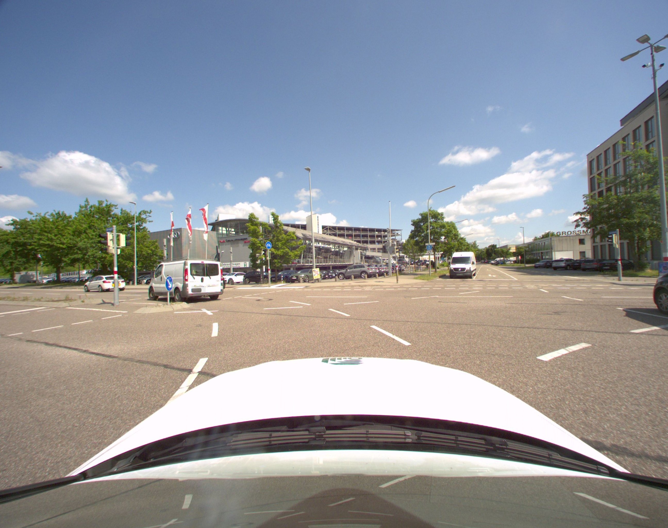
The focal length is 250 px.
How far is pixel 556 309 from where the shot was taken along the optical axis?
7485 mm

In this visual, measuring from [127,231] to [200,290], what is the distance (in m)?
37.6

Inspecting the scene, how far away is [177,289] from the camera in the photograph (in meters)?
11.3

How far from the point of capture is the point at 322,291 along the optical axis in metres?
16.2

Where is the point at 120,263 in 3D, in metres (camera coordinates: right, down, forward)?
(-28.21, 0.07, 32.36)

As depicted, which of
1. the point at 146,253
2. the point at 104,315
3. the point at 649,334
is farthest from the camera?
the point at 146,253

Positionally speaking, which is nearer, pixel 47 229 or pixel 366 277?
pixel 366 277

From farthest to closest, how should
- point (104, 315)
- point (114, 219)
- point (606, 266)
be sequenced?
point (114, 219)
point (606, 266)
point (104, 315)

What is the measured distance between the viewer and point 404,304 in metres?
9.40

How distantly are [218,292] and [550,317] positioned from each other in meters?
12.3

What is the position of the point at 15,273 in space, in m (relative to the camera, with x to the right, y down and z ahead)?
(-66.10, 2.19, 51.03)

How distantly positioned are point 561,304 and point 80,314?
17.9 meters

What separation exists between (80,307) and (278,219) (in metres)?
15.1

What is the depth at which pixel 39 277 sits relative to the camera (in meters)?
56.8

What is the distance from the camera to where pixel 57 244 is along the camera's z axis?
32.9m

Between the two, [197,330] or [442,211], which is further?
[442,211]

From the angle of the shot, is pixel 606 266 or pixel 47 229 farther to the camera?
pixel 47 229

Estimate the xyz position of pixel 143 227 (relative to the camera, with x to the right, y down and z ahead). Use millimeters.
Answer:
(-31861, -5645, 40790)

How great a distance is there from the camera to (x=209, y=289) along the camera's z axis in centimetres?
1145

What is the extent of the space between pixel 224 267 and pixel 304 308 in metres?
5.31

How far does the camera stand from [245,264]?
47.7 metres

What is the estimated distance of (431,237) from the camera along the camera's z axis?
3006 cm

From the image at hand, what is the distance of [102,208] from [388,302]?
153 feet
